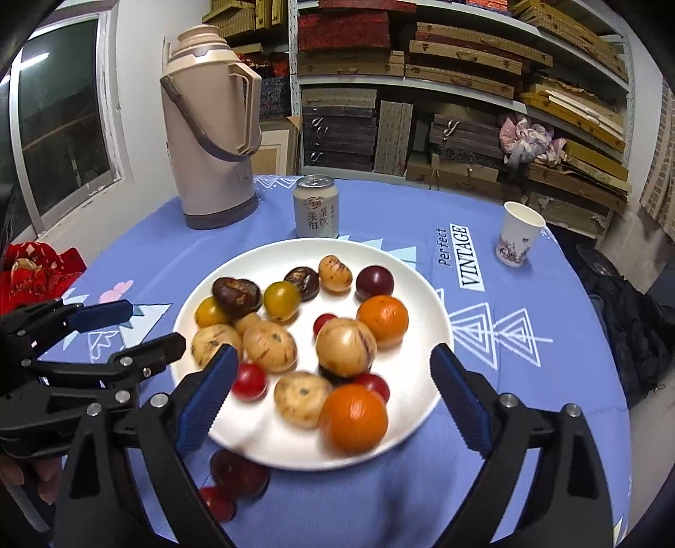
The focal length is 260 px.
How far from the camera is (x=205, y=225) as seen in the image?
429mm

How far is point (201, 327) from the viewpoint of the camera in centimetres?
21.7

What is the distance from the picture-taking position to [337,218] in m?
0.37

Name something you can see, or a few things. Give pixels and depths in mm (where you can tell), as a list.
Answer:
- paper cup (517, 238): 306 mm
- tan thermos (211, 130): 329 mm
- drink can (316, 206): 339 mm
- dark plum (238, 474): 123 mm
- red cherry tomato (217, 503)
- blue patterned cloth (527, 379): 195 mm

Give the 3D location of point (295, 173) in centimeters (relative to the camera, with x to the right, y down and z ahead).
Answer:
(-20.5, -56.7, 132.9)

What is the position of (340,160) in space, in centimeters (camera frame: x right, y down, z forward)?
(3.9, -63.2, 130.5)

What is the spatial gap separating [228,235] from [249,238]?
46 mm

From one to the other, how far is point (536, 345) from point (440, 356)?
0.23 meters

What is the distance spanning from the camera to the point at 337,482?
0.15 meters

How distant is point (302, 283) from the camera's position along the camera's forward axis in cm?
27.0

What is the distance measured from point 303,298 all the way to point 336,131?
1218 millimetres

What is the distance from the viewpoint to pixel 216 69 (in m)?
0.28

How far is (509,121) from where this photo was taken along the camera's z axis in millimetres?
870

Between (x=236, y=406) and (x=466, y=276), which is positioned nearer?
(x=236, y=406)

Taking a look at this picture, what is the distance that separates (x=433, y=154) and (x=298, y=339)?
1.22m

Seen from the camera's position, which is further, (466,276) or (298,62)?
(298,62)

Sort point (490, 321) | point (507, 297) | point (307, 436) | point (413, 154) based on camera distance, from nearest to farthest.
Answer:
point (307, 436) < point (490, 321) < point (507, 297) < point (413, 154)

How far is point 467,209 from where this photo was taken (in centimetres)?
47.5
